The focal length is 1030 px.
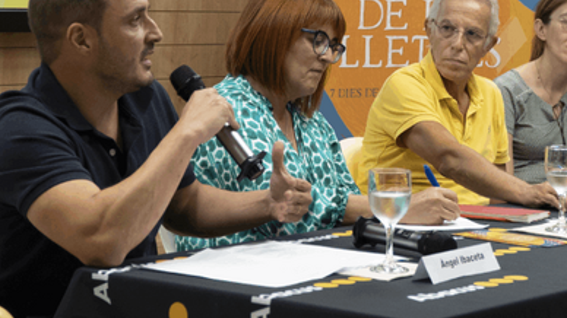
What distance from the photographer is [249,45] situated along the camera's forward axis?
92.0 inches

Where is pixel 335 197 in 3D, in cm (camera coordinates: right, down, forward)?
(12, 9, 231)

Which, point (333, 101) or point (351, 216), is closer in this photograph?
point (351, 216)

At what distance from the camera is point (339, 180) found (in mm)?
2507

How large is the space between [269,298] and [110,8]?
0.69 meters

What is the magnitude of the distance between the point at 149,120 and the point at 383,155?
2.73ft

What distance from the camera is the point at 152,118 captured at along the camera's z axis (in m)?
2.05

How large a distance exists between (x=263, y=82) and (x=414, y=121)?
428 mm

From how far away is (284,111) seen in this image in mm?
2406

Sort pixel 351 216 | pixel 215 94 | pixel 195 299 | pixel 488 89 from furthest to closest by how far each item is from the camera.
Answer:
pixel 488 89 > pixel 351 216 > pixel 215 94 > pixel 195 299

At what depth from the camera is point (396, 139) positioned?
262 cm

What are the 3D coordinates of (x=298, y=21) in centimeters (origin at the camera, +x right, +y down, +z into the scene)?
(3, -31, 231)

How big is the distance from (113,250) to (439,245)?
526mm

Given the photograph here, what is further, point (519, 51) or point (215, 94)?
point (519, 51)

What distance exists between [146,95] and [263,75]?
0.37m

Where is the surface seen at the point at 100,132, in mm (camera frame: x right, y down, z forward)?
(-334, -49, 1881)

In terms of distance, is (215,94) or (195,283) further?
(215,94)

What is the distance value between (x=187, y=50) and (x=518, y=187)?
2.49 metres

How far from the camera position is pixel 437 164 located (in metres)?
2.56

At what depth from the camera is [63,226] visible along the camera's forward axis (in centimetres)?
165

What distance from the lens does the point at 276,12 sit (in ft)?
7.61

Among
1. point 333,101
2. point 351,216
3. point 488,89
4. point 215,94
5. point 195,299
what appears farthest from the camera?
point 333,101

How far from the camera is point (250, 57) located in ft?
7.72
